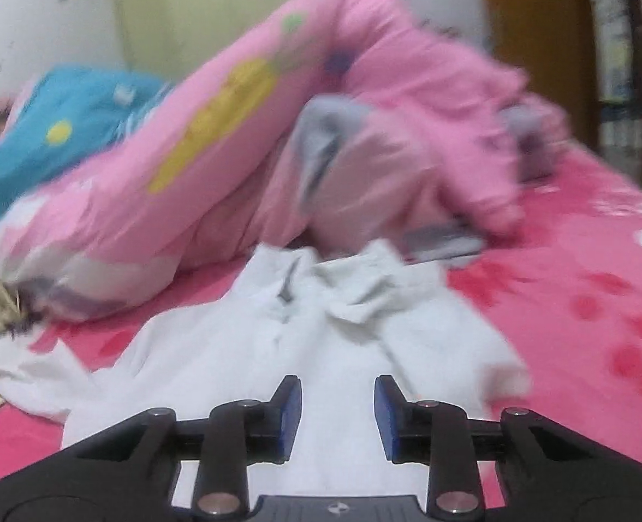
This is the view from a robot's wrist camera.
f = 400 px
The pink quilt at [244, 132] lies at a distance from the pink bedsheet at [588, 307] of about 48.7cm.
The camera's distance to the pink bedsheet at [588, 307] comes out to 37.6cm.
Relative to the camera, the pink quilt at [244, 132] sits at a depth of 54.4cm.
